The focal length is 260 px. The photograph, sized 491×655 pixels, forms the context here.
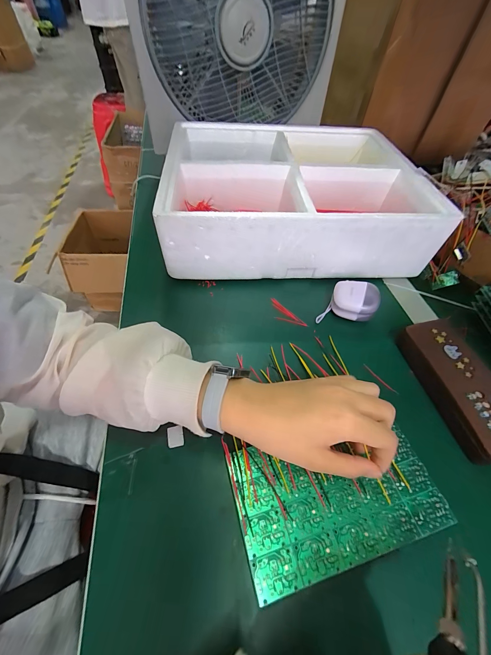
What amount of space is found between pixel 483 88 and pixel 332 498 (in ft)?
3.027

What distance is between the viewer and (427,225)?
0.332 meters

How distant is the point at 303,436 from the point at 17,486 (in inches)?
13.26

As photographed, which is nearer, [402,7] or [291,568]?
[291,568]

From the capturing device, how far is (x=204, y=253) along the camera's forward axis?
0.347 meters

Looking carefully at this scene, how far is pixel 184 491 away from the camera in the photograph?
24.5 centimetres

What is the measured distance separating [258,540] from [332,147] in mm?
637

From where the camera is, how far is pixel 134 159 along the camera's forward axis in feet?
3.583

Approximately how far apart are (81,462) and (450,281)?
0.602 meters

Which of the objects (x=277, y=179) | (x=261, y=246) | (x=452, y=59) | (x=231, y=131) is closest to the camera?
(x=261, y=246)

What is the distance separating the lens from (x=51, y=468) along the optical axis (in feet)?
1.034

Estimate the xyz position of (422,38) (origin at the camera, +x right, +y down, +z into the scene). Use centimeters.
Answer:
(33.5, -54.8, 49.3)

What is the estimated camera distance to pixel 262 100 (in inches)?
20.49

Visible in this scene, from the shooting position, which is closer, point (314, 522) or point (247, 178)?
point (314, 522)

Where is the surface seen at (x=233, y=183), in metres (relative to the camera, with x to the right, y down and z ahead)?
(-0.020, -0.232, 0.420)

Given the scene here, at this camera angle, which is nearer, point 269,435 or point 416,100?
point 269,435

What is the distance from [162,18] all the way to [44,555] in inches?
30.84

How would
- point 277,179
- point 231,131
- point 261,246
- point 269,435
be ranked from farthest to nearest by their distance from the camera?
point 231,131 → point 277,179 → point 261,246 → point 269,435

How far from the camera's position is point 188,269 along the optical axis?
36.6 cm

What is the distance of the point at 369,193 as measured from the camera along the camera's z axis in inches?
17.15

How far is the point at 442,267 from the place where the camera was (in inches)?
16.57

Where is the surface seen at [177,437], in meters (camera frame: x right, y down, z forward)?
(-0.068, 0.109, 0.258)

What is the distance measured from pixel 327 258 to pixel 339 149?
31.2 centimetres
